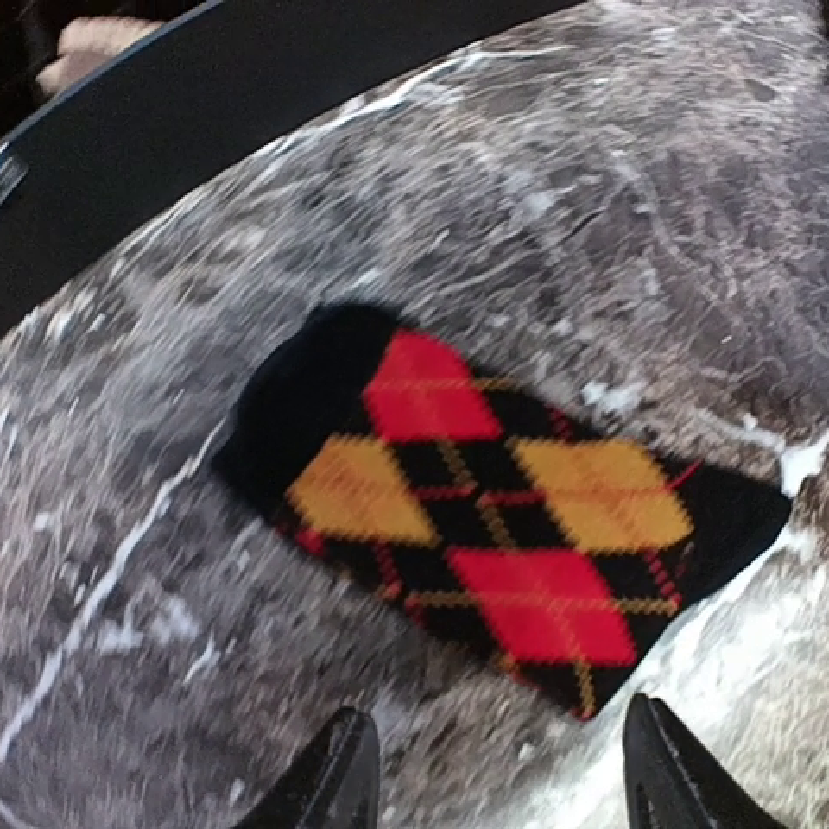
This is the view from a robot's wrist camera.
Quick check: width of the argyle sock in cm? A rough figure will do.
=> 7 cm
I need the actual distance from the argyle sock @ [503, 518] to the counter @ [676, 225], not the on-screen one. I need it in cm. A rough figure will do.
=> 13 cm
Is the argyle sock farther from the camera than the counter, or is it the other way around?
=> The counter
